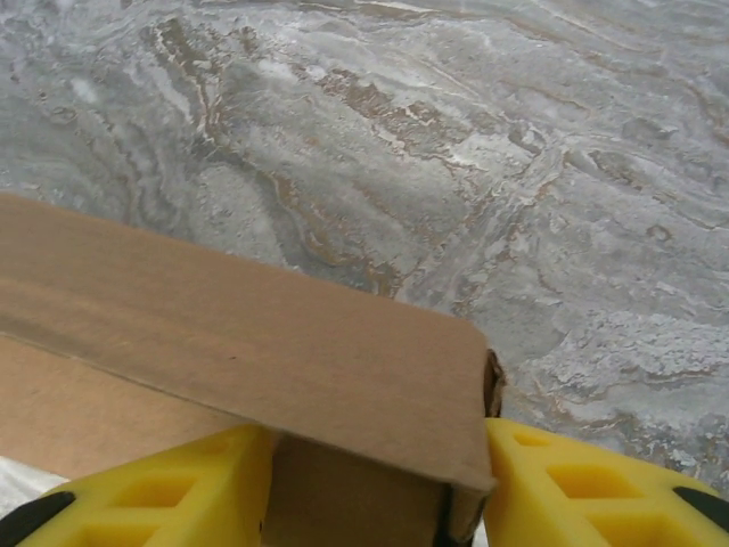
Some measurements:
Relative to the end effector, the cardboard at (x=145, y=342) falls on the left.
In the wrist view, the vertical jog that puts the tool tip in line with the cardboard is 0.026 m up.
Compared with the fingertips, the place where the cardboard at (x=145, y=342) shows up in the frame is higher.
